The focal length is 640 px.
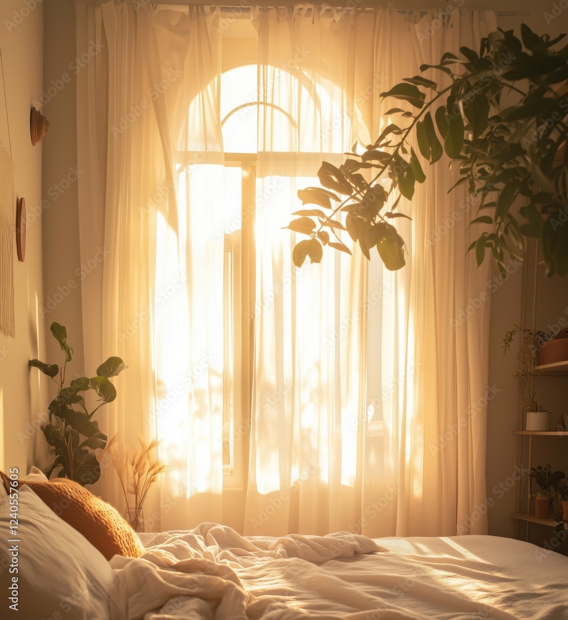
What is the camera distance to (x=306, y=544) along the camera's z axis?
2260 mm

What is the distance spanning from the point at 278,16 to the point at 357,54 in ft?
1.70

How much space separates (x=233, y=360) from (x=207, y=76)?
1.66 m

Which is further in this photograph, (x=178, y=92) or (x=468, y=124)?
(x=178, y=92)

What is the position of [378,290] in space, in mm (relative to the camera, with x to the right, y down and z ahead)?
(553, -115, 3744)

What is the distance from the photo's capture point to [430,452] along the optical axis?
3.68m

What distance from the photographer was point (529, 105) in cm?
57

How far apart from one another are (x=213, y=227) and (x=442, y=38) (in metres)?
1.78

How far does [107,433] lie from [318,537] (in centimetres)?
164

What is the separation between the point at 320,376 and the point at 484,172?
2723mm

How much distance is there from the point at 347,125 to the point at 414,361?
4.72ft

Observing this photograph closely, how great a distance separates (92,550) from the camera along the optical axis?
1.68 m

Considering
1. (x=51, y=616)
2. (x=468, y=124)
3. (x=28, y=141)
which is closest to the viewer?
(x=468, y=124)

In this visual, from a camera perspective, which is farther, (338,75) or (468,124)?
(338,75)

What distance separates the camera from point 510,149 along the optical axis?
59cm

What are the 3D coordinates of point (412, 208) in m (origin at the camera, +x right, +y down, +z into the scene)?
(0.76, -0.60, 3.78)

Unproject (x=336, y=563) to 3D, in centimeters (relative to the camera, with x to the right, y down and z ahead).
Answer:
(18, 86, 216)

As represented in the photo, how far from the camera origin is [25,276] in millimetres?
3246

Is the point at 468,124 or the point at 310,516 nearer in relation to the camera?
the point at 468,124

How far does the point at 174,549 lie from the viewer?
2096mm

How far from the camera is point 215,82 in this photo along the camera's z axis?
12.3ft

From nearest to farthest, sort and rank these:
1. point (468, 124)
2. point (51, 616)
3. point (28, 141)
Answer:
point (468, 124), point (51, 616), point (28, 141)

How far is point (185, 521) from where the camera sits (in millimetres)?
3535
